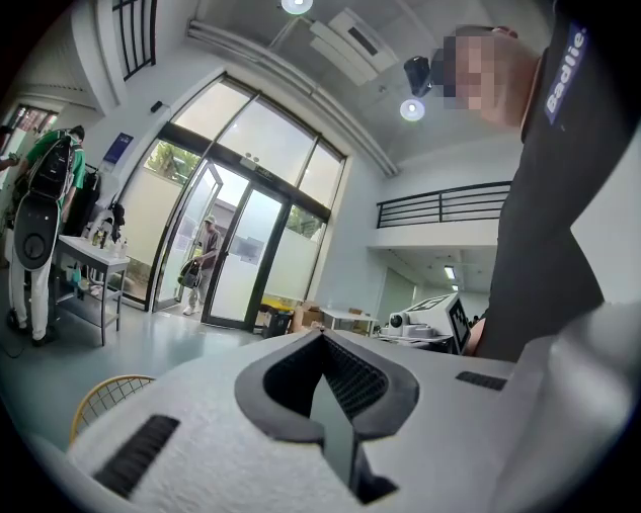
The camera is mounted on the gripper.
Operator: Now determine: the surface at <439, 138> or the surface at <225, 271>, which is farther from the camera?
Robot: The surface at <439, 138>
Operator: The surface at <418, 146> is further than the surface at <271, 233> by how much?
Robot: 0.54 m
Operator: Based on this photo, what's the distance between the surface at <341, 244> and the surface at <439, 138>?
Robot: 3.68 m
Operator: Give me the depth of the surface at <341, 244>.
Robot: 3.03 m
Operator: Which has the lower depth value, the surface at <235, 294> or the surface at <385, 159>?
Robot: The surface at <235, 294>
